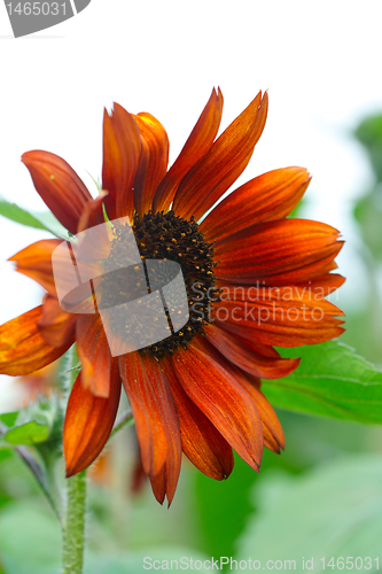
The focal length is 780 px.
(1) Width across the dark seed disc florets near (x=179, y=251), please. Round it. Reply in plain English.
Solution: The real width of the dark seed disc florets near (x=179, y=251) is roughly 2in.
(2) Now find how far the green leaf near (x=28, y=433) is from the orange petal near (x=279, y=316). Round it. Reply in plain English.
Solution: Measured point to point, the orange petal near (x=279, y=316) and the green leaf near (x=28, y=433) are 4in apart.
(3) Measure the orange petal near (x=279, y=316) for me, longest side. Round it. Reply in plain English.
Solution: Measured along its longest side, the orange petal near (x=279, y=316) is about 2in.
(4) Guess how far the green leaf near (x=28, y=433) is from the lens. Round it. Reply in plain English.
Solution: In camera coordinates, the green leaf near (x=28, y=433) has a depth of 10in.
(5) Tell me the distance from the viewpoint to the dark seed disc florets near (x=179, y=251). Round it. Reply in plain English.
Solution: From the lens, the dark seed disc florets near (x=179, y=251) is about 12in away.
